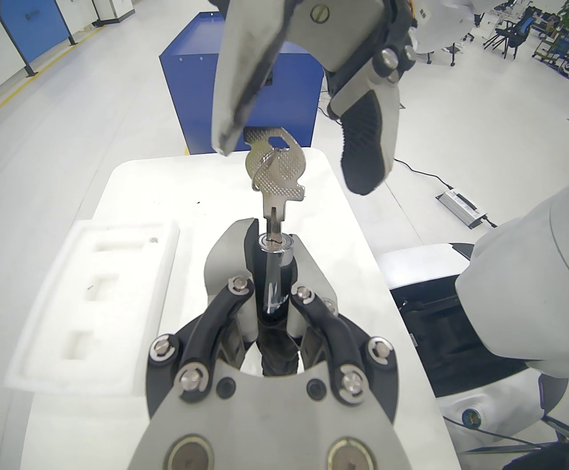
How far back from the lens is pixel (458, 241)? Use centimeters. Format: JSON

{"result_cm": 121.1}

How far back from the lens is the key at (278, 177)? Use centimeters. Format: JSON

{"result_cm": 9.0}

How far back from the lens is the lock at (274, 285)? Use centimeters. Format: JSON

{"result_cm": 9.8}

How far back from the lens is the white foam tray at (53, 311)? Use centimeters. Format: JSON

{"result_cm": 31.8}

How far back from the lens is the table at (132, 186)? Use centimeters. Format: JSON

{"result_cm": 52.7}

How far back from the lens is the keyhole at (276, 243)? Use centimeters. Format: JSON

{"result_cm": 9.7}

